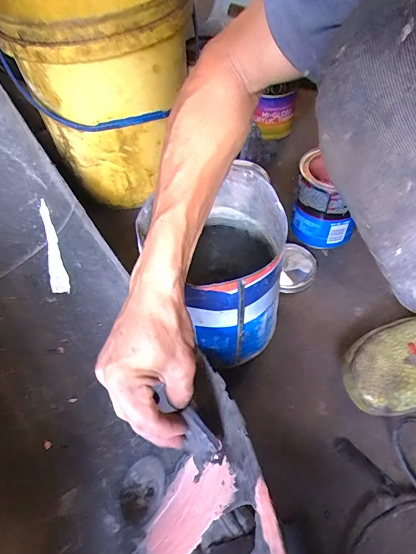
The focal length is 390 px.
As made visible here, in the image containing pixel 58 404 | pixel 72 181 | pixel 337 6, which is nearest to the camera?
pixel 337 6

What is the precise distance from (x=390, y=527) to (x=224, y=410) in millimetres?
234

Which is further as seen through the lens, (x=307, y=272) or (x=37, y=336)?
(x=307, y=272)

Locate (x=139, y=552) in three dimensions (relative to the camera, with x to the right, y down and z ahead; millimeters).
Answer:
(-57, 229, 313)

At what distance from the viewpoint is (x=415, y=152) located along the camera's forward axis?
189mm

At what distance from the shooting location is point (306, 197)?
1.868ft

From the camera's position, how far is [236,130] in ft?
1.123

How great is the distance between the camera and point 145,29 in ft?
1.614

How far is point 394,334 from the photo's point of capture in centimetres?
48.4

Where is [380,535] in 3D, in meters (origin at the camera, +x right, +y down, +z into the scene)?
(0.173, 0.261, 0.390)

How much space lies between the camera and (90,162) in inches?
24.62

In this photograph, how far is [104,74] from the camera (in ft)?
1.652

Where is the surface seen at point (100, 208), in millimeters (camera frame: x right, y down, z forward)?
(-196, -124, 695)

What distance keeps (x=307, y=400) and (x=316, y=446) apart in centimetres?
5.5

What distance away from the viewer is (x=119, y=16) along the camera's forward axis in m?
0.461

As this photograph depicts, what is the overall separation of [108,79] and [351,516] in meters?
0.591

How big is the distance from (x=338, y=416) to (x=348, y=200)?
1.038ft

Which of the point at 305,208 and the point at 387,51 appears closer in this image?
the point at 387,51

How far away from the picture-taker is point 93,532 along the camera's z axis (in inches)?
13.84

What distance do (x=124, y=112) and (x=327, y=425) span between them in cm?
50.2

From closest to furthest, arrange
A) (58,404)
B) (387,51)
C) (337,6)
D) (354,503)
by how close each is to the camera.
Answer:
(387,51)
(337,6)
(354,503)
(58,404)

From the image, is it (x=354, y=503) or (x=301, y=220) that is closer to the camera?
(x=354, y=503)

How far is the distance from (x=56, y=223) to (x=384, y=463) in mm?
533
